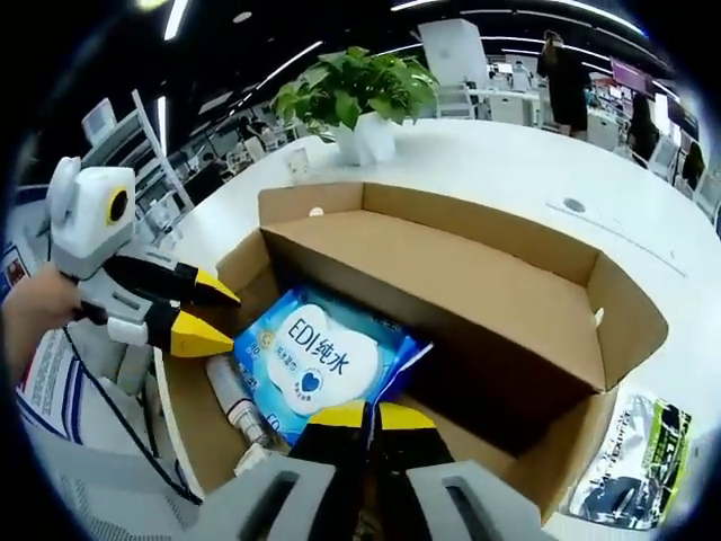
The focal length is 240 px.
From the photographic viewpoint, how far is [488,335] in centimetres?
9.2

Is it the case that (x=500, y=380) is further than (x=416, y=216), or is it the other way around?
(x=416, y=216)

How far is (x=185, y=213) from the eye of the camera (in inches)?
57.69

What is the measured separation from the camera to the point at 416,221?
269 millimetres

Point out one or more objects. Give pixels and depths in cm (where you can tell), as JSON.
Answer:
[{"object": "slim tube", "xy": [231, 400], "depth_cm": 16.4}, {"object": "potted plant", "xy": [361, 96], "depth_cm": 35.8}, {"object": "open brown cardboard box", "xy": [496, 304], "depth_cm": 10.8}, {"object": "leaflet", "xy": [637, 462]}]

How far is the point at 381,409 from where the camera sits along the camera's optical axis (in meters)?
0.097

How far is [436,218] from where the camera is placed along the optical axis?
25.0cm

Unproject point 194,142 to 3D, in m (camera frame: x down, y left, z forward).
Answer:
(-3.483, 4.166, 3.635)

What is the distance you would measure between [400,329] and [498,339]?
2.40 inches

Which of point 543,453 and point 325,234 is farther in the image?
point 325,234

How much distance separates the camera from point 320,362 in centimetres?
14.5

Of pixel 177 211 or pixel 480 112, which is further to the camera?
pixel 480 112

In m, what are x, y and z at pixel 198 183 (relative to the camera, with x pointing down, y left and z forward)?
(-1.107, 1.780, 1.806)

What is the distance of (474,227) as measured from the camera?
0.224 m

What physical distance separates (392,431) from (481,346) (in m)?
0.054

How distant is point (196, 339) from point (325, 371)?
89 mm

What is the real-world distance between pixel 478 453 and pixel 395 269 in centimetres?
13.5

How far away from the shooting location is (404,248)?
0.176m
